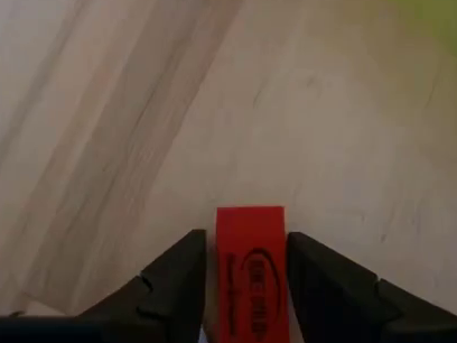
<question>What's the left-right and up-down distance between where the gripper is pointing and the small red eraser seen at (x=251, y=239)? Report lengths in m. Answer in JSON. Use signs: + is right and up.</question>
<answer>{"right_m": -0.002, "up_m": 0.008}</answer>
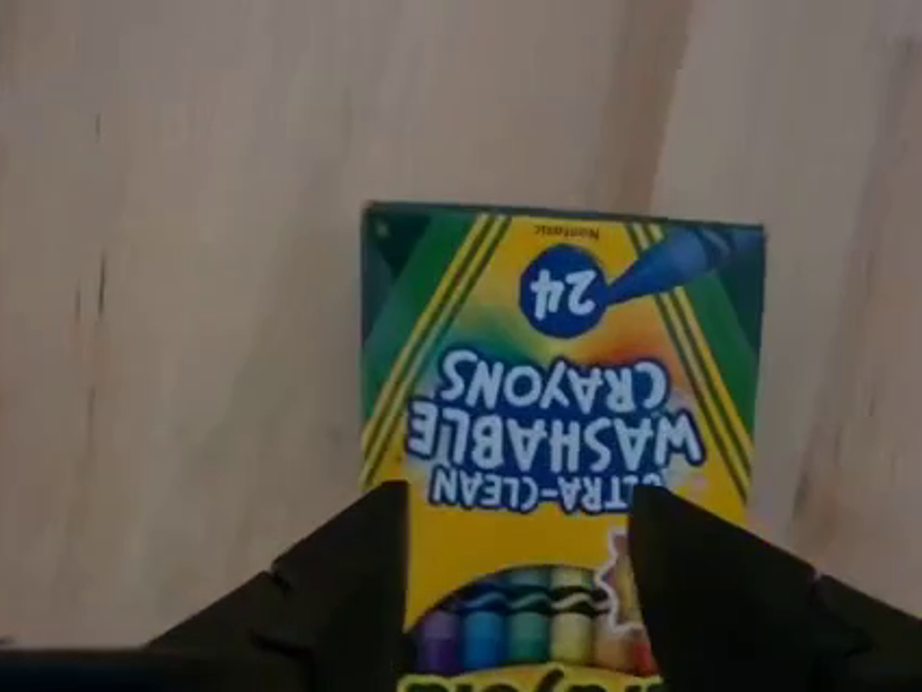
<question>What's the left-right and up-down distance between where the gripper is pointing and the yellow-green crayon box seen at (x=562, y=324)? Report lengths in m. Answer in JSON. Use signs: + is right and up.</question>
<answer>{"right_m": 0.006, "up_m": 0.026}</answer>
